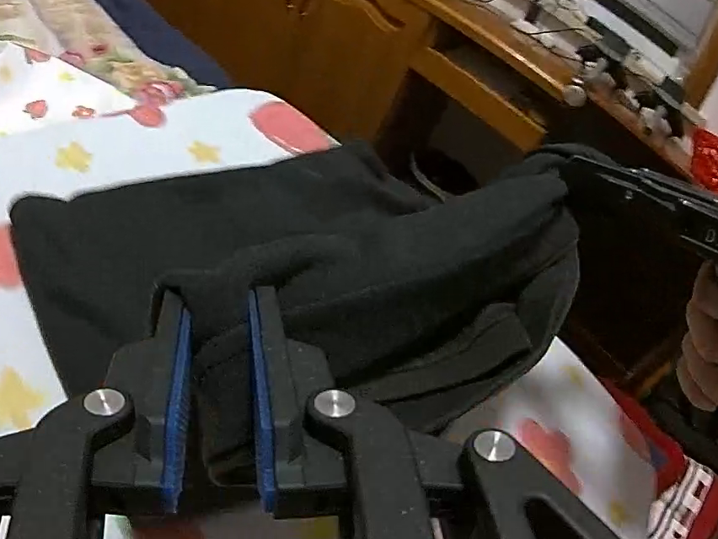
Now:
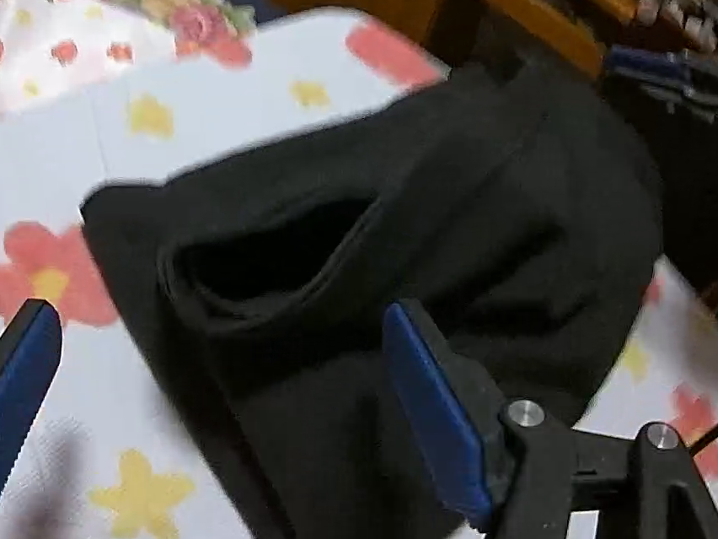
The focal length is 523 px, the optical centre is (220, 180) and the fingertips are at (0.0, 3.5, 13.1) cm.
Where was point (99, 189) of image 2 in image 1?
[22, 197]
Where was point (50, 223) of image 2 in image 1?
out of view
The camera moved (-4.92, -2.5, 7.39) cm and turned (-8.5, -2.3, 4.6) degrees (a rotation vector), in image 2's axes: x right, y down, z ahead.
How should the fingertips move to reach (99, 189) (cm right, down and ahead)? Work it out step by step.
In image 1: (22, 197)
Lens distortion: too large to triangulate
Depth by eye: about 19.3 cm
Right of the camera = (x - centre x) * depth / focal length = (99 - 220) * 19.3 / 523 = -4.5 cm
Down from the camera = (y - centre y) * depth / focal length = (189 - 180) * 19.3 / 523 = 0.3 cm
From the fingertips = (right, down, depth) - fingertips = (-4.5, 0.3, 19.3) - (0.0, 3.5, 13.1) = (-4.5, -3.2, 6.2) cm
Between the fingers? no
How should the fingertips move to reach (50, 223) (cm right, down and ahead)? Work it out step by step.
In image 1: out of view, so can't triangulate
Depth by eye: about 19.5 cm
Right of the camera: about -6.6 cm
Down from the camera: about 1.7 cm
From the fingertips = (right, down, depth) - fingertips = (-6.6, 1.7, 19.5) - (0.0, 3.5, 13.1) = (-6.6, -1.8, 6.4) cm
Between the fingers? no
